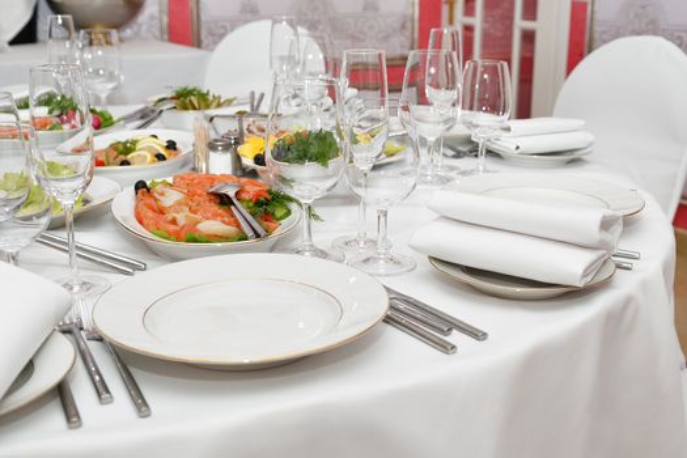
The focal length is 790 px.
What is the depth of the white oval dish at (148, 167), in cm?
149.2
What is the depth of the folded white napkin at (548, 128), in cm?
161.2
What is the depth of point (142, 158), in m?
1.506
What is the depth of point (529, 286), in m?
0.955
